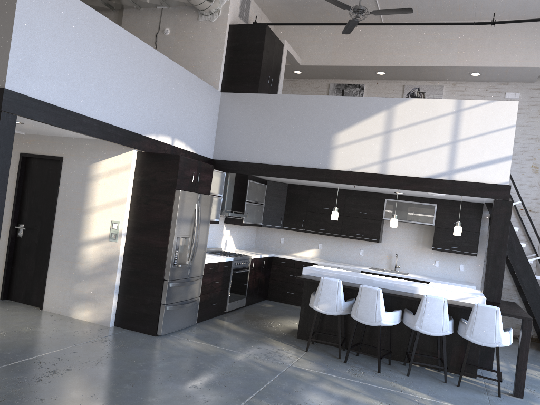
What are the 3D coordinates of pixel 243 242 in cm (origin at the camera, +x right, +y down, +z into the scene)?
(-52, 65, 920)

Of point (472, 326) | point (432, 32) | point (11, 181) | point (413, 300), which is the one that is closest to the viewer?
point (472, 326)

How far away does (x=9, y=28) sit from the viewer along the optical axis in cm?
404

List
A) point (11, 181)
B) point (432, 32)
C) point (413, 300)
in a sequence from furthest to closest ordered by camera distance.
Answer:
point (432, 32), point (11, 181), point (413, 300)

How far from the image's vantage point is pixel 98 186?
590 cm

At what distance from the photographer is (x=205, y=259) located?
21.4 ft

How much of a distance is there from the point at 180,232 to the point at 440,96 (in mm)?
6014

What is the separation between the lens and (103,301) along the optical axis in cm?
577

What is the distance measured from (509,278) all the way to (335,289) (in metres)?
4.48

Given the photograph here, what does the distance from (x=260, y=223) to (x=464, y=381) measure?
183 inches

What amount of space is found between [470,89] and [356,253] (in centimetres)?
377

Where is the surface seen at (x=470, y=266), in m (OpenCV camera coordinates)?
(3.56, 1.01, 8.30)

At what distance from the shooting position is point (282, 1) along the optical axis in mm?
8350

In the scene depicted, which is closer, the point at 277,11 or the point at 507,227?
the point at 507,227

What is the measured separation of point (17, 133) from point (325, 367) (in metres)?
5.12

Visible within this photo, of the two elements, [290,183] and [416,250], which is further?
[290,183]

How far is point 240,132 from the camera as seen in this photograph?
7.46m

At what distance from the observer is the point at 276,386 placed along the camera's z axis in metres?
4.44

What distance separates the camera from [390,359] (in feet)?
18.5

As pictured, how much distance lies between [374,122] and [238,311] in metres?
3.64

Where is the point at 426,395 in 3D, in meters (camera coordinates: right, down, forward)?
(1.59, 1.88, 4.75)

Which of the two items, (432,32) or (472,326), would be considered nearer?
(472,326)

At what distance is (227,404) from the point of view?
3.90 metres
